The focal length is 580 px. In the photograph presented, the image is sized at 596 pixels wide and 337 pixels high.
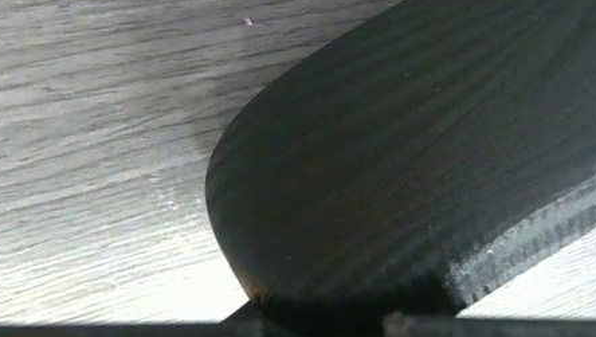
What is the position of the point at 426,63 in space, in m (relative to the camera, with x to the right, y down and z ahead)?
(0.022, -0.018, 0.097)

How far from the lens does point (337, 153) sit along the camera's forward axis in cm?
9.4

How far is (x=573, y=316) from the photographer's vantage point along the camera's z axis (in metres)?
0.263

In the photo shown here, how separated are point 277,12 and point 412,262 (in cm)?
6.7

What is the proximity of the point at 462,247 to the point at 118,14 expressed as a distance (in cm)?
7.8

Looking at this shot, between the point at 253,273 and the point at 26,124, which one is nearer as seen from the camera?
the point at 253,273

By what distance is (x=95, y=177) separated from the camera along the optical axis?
0.133 meters

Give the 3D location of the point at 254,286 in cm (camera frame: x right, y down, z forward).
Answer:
(-0.6, 1.8, 9.1)

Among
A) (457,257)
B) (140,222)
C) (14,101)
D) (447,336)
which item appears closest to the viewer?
(447,336)

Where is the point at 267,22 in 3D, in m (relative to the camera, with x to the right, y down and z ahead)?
(-0.006, -0.031, 0.125)

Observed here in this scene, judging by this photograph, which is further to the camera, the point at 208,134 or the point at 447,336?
the point at 208,134

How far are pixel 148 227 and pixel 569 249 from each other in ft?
0.552

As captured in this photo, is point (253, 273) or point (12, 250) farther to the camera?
point (12, 250)

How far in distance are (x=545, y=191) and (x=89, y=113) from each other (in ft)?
0.297

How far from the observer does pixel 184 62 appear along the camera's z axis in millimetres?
124

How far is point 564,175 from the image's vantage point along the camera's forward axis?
3.20 inches

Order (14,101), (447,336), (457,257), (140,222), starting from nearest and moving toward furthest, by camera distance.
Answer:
(447,336) → (457,257) → (14,101) → (140,222)

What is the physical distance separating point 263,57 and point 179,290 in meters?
0.071

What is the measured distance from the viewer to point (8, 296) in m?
0.144

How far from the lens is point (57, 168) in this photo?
12.9 cm

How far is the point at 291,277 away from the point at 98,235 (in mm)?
73

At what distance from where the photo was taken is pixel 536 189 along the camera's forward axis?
8.1 centimetres

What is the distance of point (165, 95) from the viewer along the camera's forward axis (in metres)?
0.127
